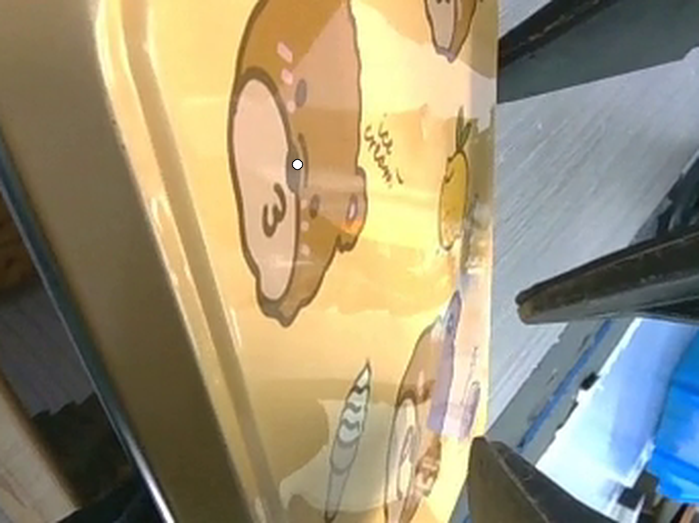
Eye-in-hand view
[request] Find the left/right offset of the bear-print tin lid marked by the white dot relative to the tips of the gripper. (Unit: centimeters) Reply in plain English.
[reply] Probably 0.4cm left.
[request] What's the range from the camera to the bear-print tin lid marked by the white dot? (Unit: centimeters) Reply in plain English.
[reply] Estimated at 9.0cm.
